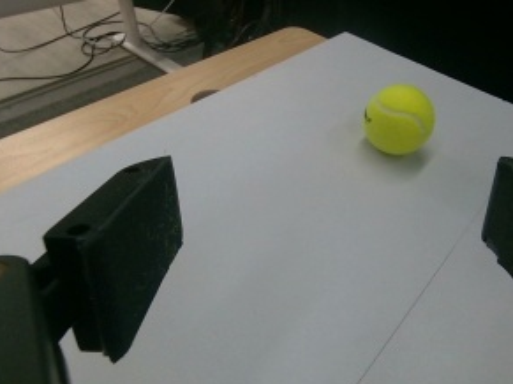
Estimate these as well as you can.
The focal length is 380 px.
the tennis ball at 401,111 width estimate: 6.2 centimetres
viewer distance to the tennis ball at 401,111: 33.7 centimetres
